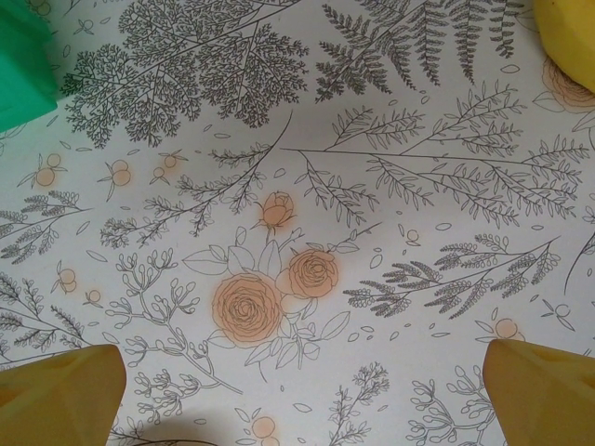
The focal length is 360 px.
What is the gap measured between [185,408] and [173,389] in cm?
1.2

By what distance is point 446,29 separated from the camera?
0.193m

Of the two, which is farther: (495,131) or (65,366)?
(495,131)

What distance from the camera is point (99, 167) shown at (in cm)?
21.0

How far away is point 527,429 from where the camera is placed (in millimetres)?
78

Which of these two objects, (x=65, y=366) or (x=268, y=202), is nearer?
(x=65, y=366)

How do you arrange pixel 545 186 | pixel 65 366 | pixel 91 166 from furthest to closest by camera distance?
pixel 91 166 → pixel 545 186 → pixel 65 366

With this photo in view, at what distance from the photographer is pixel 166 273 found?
8.04 inches

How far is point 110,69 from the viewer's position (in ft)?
0.690

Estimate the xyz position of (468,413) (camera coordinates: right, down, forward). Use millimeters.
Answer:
(87, 99, 186)

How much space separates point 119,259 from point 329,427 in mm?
149

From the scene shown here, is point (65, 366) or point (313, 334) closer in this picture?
point (65, 366)

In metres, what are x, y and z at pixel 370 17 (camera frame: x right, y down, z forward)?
(0.038, -0.113, 0.197)

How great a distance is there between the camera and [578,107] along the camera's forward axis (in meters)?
0.186

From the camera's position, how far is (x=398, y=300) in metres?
0.192

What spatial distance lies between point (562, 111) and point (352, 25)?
0.119 m

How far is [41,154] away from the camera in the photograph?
0.699 ft

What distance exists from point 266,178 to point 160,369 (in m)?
0.123

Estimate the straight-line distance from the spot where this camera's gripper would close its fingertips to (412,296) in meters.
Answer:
0.114

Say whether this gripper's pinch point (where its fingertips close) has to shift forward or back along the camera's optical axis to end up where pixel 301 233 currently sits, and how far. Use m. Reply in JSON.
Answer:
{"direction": "forward", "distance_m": 0.104}

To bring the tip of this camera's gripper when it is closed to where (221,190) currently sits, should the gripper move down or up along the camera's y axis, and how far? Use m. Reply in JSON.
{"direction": "up", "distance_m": 0.053}

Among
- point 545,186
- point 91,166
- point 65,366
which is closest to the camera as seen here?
point 65,366

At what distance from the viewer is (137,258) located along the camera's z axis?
0.206m

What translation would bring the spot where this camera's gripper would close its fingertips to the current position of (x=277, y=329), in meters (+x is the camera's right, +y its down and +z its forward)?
(-0.014, 0.022, 0.104)

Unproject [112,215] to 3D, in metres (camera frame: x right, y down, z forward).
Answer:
(-0.108, -0.004, 0.208)

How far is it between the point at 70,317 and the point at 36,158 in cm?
9.6

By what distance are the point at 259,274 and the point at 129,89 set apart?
0.131 meters
